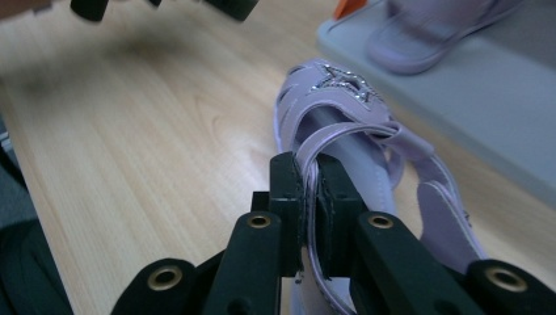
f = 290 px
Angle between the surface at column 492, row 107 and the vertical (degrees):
89°
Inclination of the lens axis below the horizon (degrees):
56°
